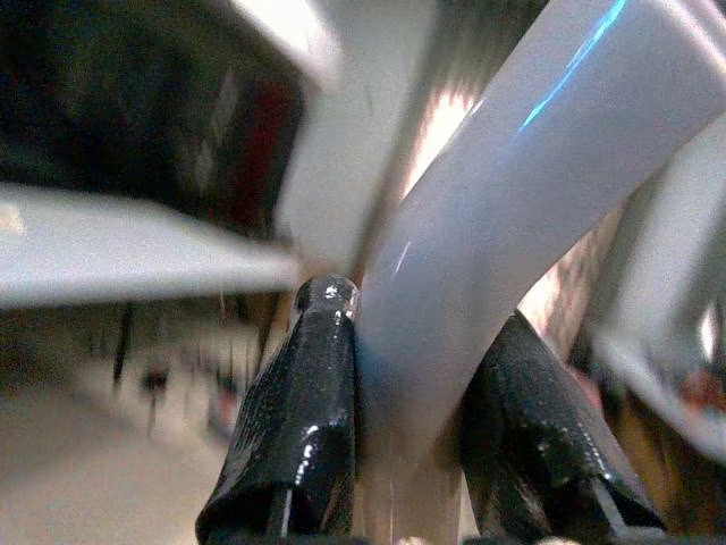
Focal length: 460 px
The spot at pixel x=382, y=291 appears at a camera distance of 2.6 inches.
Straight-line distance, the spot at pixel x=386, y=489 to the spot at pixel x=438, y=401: 0.8 inches.
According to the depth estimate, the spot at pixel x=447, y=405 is 2.7 inches from the camera.
